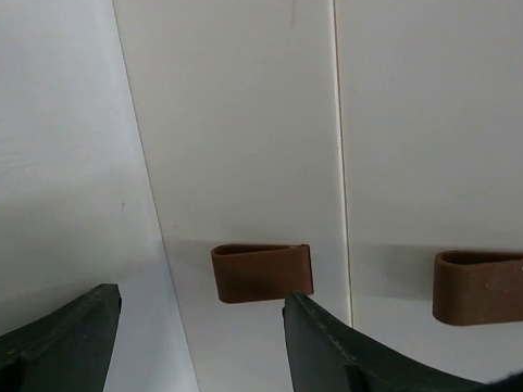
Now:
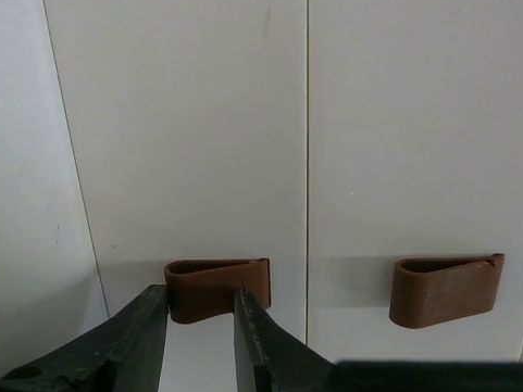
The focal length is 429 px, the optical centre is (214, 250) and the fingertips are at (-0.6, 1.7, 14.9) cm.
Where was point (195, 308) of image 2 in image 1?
[239, 290]
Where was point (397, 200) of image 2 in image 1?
[436, 186]
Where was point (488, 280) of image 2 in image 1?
out of view
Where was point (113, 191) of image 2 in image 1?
[173, 177]
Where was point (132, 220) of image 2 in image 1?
[188, 204]
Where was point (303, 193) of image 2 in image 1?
[339, 180]
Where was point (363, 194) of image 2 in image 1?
[398, 180]
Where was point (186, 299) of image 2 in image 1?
[230, 280]
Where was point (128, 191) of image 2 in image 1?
[184, 177]
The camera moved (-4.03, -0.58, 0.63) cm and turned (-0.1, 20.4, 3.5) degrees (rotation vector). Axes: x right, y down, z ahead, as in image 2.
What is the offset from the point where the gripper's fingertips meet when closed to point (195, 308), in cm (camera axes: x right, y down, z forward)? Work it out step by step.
In image 1: (239, 290)
Lens distortion: small
With the camera's turn undone = (239, 290) rotated by (0.1, -20.4, -3.5) degrees = (85, 294)
Disparity in x = 85 - 195 = -110 px
Pixels from centre = 85 - 214 = -129 px
Depth = (focal length · move right - pixels from centre · move ahead) / disparity = (429 · (-4.03) - (-129) · 0.63) / (-110) = (-1728.87 - (-81.27)) / (-110) = -1647.6 / (-110) = 15.0 cm
Right of the camera = (x - centre x) · depth / focal length = (195 - 214) · 15.0 / 429 = -0.7 cm
Down from the camera = (y - centre y) · depth / focal length = (308 - 250) · 15.0 / 429 = 2.0 cm
Offset = (right, down, depth) - fingertips = (-0.7, 2.0, 15.0) - (-0.6, 1.7, 14.9) = (-0.1, 0.3, 0.1) cm
Would closing now pinch that exact spot? yes
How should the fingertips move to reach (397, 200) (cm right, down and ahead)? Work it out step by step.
In image 1: (436, 186)
Lens distortion: small
With the camera's turn undone = (436, 186) rotated by (0.1, -20.4, -3.5) degrees = (263, 184)
Disparity in x = 263 - 397 = -134 px
Pixels from centre = 263 - 214 = 49 px
Depth = (focal length · move right - pixels from centre · move ahead) / disparity = (429 · (-4.03) - 49 · 0.63) / (-134) = (-1728.87 - 30.87) / (-134) = -1759.74 / (-134) = 13.1 cm
Right of the camera = (x - centre x) · depth / focal length = (397 - 214) · 13.1 / 429 = 5.6 cm
Down from the camera = (y - centre y) · depth / focal length = (200 - 250) · 13.1 / 429 = -1.5 cm
Offset = (right, down, depth) - fingertips = (5.6, -1.5, 13.1) - (-0.6, 1.7, 14.9) = (6.2, -3.2, -1.8) cm
Would closing now pinch that exact spot? no
